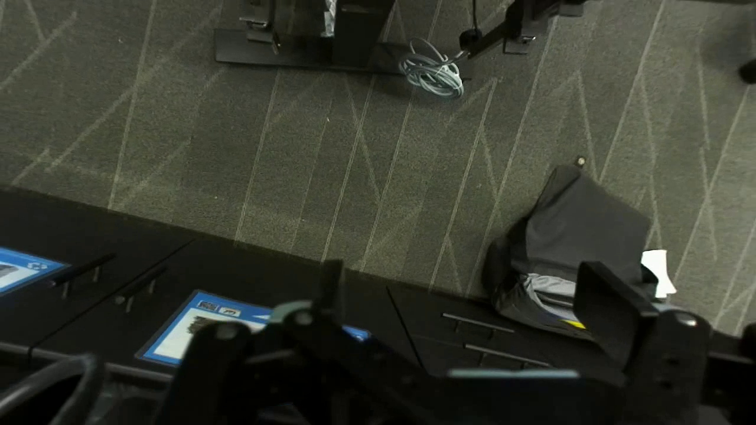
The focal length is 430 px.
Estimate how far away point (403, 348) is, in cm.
69.5
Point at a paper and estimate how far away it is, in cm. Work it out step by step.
Position in the image: (654, 257)
Edge pixels: (652, 250), (664, 297)
Apparent span = sqrt((664 - 652)^2 + (297 - 250)^2) = 49 px
Physical span: about 14.2 cm
Depth = focal length * physical span / apparent span = 430 * 14.2 / 49 = 124.6 cm
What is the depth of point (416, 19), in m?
1.089
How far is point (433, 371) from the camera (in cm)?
64.6
